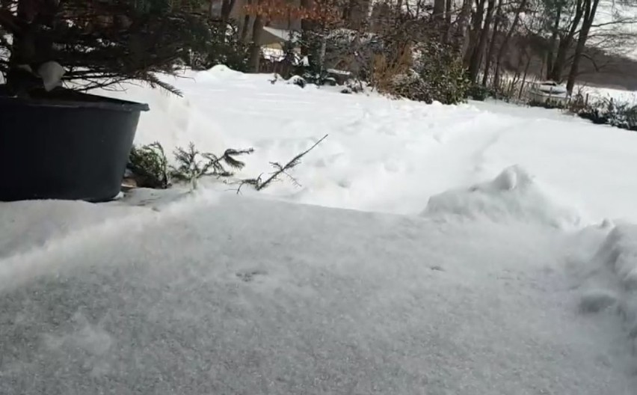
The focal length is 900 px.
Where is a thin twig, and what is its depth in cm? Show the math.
Location: (287, 166)
Opposite edges: (256, 188), (327, 135)
Apparent size = sqrt((327 - 256)**2 + (188 - 135)**2) = 89 px
True size ~ 32.7 cm
Distance from the camera = focal length * true size / apparent size = 900 * 32.7 / 89 = 330.7 cm
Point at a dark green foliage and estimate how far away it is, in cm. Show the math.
Location: (185, 166)
Opposite edges: (127, 166), (253, 151)
Apparent size = sqrt((253 - 127)**2 + (166 - 151)**2) = 127 px
True size ~ 45.1 cm
Distance from the camera = focal length * true size / apparent size = 900 * 45.1 / 127 = 319.6 cm
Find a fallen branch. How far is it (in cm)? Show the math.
Location: (278, 170)
Opposite edges: (237, 193), (327, 135)
Apparent size = sqrt((327 - 237)**2 + (193 - 135)**2) = 107 px
True size ~ 40.3 cm
Distance from the camera = focal length * true size / apparent size = 900 * 40.3 / 107 = 339.0 cm
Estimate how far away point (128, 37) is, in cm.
266.3
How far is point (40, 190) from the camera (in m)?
2.620
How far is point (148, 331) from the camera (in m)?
2.137
